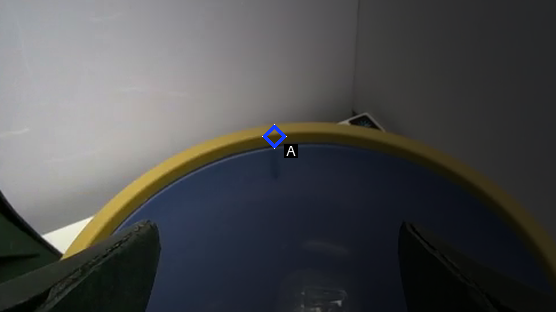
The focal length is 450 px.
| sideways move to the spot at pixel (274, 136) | Left by 0.3 in. |
